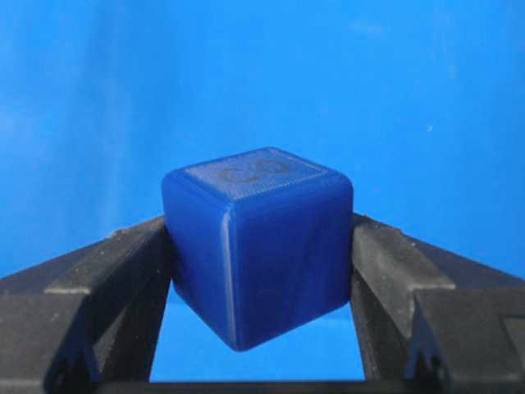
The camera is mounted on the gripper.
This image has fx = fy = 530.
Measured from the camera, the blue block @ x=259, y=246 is 12.0 cm away.
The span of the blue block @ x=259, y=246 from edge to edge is 4.4 cm.
